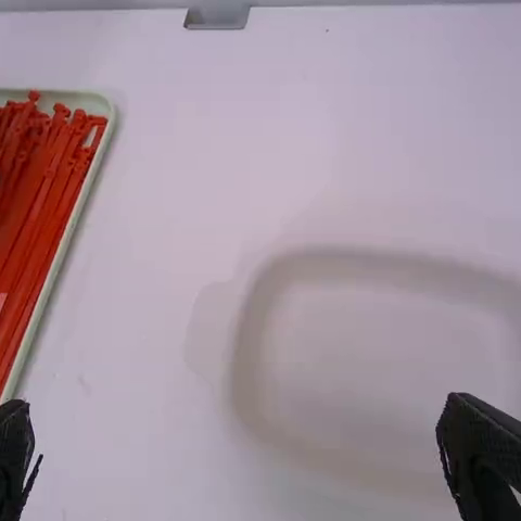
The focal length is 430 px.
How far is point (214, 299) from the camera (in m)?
0.267
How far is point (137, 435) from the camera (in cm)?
28.4
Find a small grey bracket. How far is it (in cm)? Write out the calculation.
Location: (216, 16)
Opposite edges: (186, 17), (248, 17)
Size in the image = 248 - 186 = 62 px
True size ≈ 6.5 cm
Depth = focal length * true size / size in the image = 430 * 6.5 / 62 = 45.1 cm
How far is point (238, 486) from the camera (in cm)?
26.2
